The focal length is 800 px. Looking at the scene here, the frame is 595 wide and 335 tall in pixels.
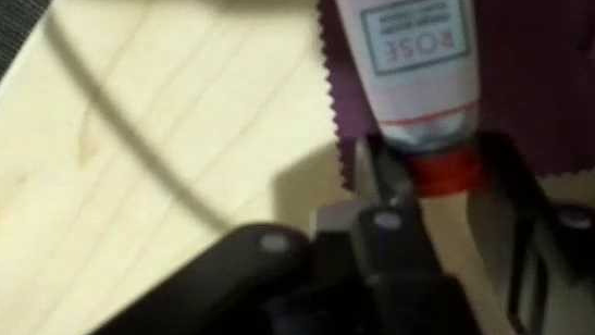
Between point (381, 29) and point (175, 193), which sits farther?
point (175, 193)

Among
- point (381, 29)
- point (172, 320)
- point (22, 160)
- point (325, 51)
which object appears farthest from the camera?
point (22, 160)

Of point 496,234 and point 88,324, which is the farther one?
point 88,324

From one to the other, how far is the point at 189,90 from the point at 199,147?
16 millimetres

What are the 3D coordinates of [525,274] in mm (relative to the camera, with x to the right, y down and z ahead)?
(41, 19, 145)

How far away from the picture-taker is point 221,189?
0.704 ft

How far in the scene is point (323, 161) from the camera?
20.6 centimetres

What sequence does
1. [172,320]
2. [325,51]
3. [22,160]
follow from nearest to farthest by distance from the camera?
1. [172,320]
2. [325,51]
3. [22,160]

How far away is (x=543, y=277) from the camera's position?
0.449 ft

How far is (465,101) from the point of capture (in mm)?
154

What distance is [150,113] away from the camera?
0.205m

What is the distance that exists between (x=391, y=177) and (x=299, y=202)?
0.067 meters

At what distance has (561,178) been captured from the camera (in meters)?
0.204

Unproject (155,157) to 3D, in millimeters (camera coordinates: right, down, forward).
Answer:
(-38, -3, 211)

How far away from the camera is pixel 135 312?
10.6cm

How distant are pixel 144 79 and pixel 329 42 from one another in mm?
49

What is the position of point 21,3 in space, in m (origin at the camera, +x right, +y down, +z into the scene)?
(-0.363, -0.215, 1.034)

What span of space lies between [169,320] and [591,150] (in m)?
0.132

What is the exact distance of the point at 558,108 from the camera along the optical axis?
192mm

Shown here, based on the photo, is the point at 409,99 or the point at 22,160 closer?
the point at 409,99

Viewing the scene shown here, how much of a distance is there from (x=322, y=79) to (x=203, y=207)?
50 mm

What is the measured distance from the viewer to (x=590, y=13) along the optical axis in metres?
0.181
